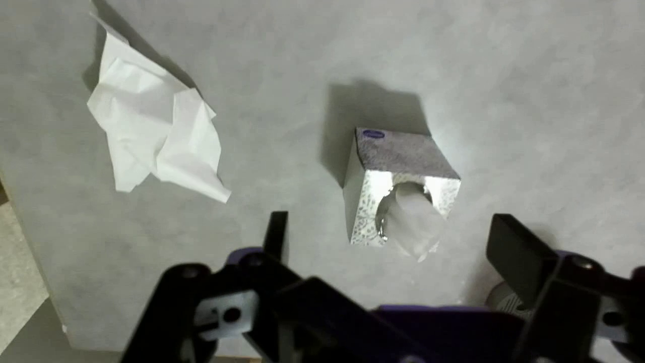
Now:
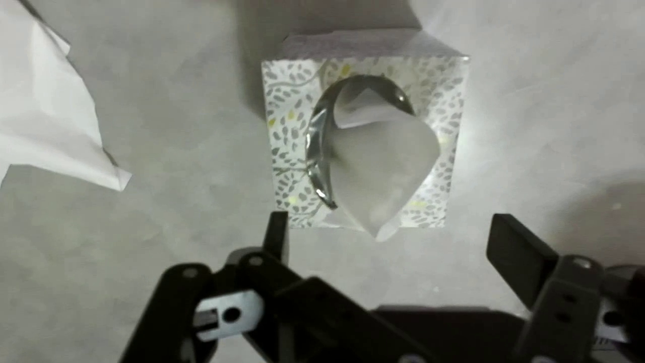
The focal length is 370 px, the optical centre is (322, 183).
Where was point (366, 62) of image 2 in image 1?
[415, 177]
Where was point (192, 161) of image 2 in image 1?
[274, 188]
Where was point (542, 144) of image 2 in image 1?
[488, 203]
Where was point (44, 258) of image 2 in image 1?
[145, 240]
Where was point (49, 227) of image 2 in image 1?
[158, 219]
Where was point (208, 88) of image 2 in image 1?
[298, 149]
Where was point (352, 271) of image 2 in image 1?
[361, 266]
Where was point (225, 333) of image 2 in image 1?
on the gripper
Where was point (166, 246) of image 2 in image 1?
[239, 239]
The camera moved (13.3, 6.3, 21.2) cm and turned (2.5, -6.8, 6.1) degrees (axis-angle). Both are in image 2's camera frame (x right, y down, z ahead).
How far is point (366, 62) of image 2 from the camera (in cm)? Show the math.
Match in image 1: (415, 177)
Lens distortion: small
With the camera's turn undone = (415, 177) rotated by (-2.5, 6.8, -6.1) degrees = (463, 181)
Parallax in y = 181 - 62 = 119 px
Pixels from centre = 181 - 183 = -2 px
Depth = (focal length * move down - pixels from centre * move ahead) / parallax = (370 * 6.3 - (-2) * 21.2) / 119 = (2331 - (-42.4)) / 119 = 2373.4 / 119 = 19.9 cm
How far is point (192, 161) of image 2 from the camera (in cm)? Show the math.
Match in image 1: (274, 188)
Lens distortion: small
With the camera's turn undone = (274, 188) rotated by (-2.5, 6.8, -6.1) degrees = (320, 207)
Parallax in x = 320 - 192 = 128 px
Pixels from centre = 320 - 322 = -2 px
Depth = (focal length * move right - pixels from centre * move ahead) / parallax = (370 * 13.3 - (-2) * 21.2) / 128 = (4921 - (-42.4)) / 128 = 4963.4 / 128 = 38.8 cm
